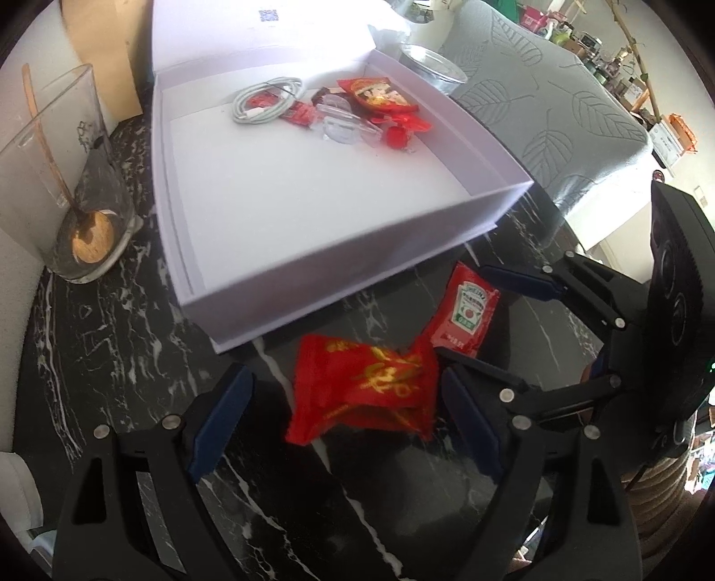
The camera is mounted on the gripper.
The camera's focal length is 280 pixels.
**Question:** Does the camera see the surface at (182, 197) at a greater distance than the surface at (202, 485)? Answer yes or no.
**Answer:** yes

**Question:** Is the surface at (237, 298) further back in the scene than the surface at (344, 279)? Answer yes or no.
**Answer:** no

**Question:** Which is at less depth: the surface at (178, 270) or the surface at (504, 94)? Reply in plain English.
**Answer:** It looks like the surface at (178, 270) is nearer.

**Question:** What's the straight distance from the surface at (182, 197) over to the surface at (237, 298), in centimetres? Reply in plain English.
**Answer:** It comes to 11.1 centimeters.

